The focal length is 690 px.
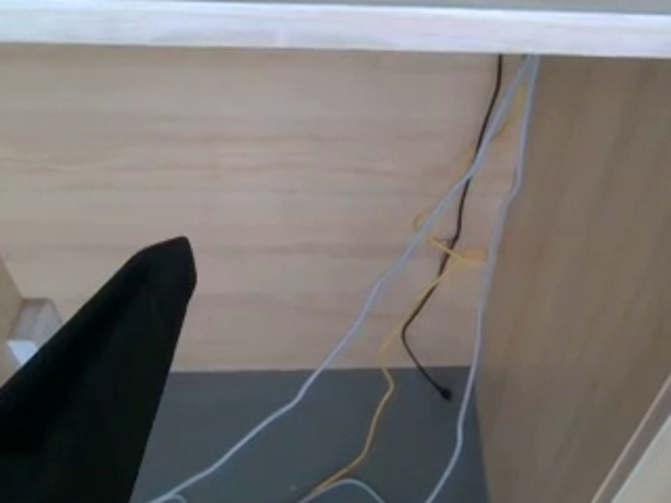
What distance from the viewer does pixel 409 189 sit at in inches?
38.69

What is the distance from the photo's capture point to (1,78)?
2.935 feet

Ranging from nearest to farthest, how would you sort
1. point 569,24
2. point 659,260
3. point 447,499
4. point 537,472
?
point 569,24, point 659,260, point 537,472, point 447,499

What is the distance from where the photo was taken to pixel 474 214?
3.283ft

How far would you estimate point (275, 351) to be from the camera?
49.49 inches

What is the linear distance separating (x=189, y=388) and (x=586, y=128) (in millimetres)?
872

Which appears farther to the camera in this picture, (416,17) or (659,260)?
(659,260)

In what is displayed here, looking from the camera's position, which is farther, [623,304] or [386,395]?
[386,395]

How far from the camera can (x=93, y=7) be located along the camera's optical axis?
25.6 cm

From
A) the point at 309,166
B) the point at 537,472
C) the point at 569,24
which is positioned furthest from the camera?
the point at 309,166

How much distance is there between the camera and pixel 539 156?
81.1 centimetres

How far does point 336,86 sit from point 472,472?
673 millimetres

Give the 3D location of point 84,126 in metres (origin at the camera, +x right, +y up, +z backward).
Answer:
(-0.307, 0.154, -0.935)

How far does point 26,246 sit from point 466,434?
75.4 centimetres

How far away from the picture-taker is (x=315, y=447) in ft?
3.91

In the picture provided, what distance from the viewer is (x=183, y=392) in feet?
4.20

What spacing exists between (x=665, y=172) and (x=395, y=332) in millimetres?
751

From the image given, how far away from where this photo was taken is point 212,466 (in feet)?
3.89

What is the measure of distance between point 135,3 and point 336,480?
1.01 metres

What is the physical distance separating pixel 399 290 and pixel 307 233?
0.19 metres

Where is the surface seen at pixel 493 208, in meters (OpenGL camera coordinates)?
(0.229, 0.060, -0.991)

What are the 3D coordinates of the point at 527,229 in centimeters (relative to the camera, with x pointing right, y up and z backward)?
(24.5, 2.7, -87.1)
